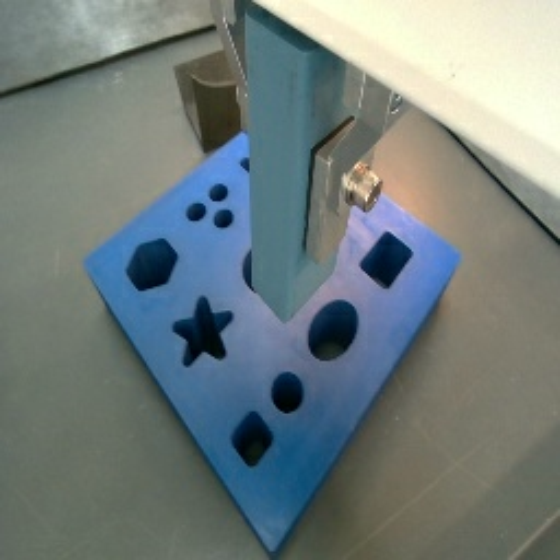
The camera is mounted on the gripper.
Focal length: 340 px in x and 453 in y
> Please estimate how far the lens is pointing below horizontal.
53°
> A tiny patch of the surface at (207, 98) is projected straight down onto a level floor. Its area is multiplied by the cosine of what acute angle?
90°
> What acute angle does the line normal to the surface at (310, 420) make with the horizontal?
90°
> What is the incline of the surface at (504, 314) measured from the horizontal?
0°
